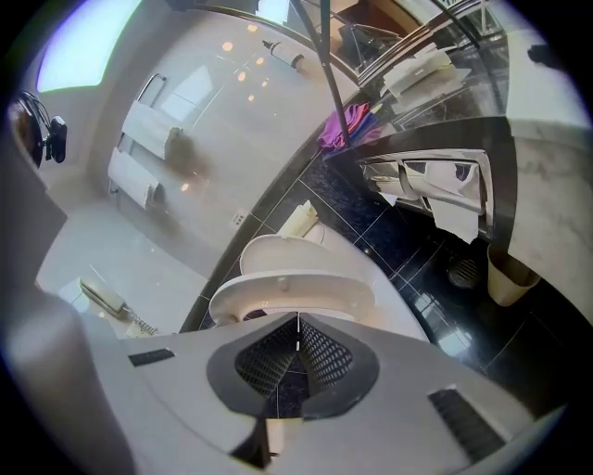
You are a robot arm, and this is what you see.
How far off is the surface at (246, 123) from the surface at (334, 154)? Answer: Approx. 34.3 centimetres.
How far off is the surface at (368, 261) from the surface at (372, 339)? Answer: Approx. 52.7 centimetres.
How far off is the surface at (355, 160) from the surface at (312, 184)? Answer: Approx. 22.6 centimetres.
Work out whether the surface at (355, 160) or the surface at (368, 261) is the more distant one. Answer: The surface at (368, 261).
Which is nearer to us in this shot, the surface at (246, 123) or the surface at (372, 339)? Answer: The surface at (372, 339).
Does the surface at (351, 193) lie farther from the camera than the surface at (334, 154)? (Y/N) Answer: Y.
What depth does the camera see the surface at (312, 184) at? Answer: Approx. 52.9 centimetres.
